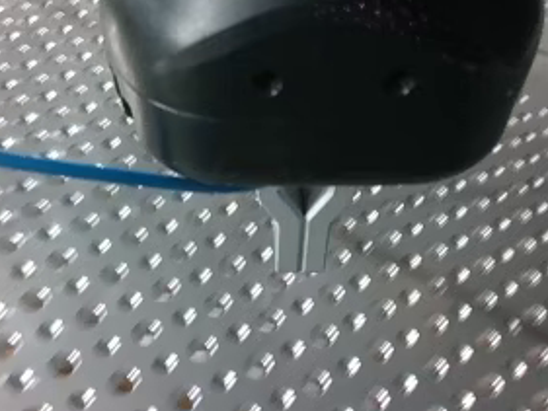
proximity winner the point at (188, 349) vs the point at (525, 189): the point at (188, 349)
distance between the point at (51, 186) and the point at (26, 57): 10.0 centimetres
depth diff the point at (26, 57) - the point at (410, 328): 8.4 centimetres
